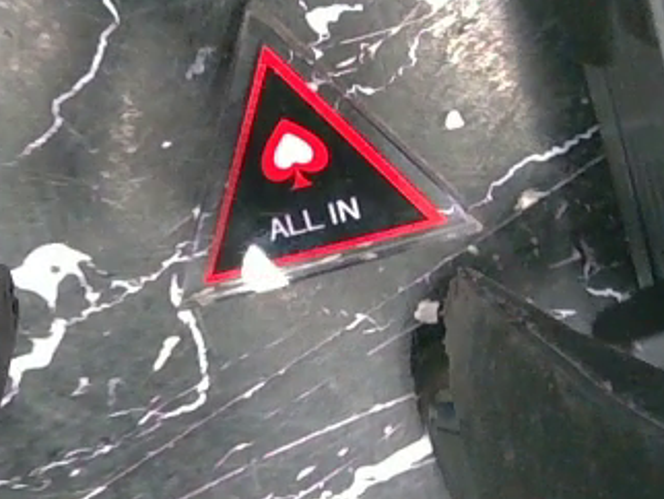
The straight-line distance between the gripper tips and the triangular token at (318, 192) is 3.9 centimeters.
